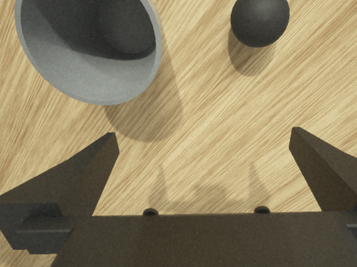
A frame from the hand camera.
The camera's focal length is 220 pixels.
For alignment with the cup, the direction of travel is left.
The move that takes the tool tip to the ball, in its own frame, is 3.8cm to the right, 6.1cm up and 5.6cm forward.
For the fingertips to be even with the cup, the arm must advance 7.9cm.
